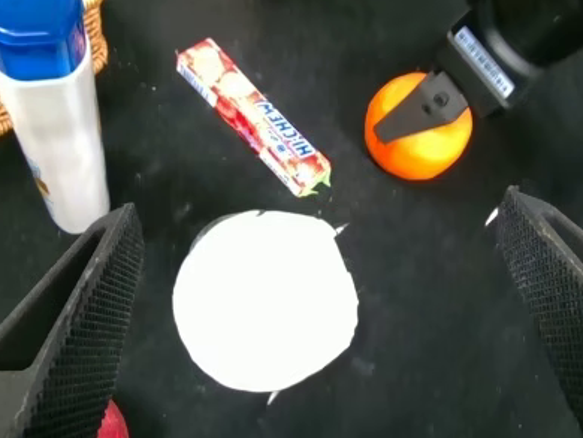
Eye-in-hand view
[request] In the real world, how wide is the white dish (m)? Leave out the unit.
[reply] 0.103
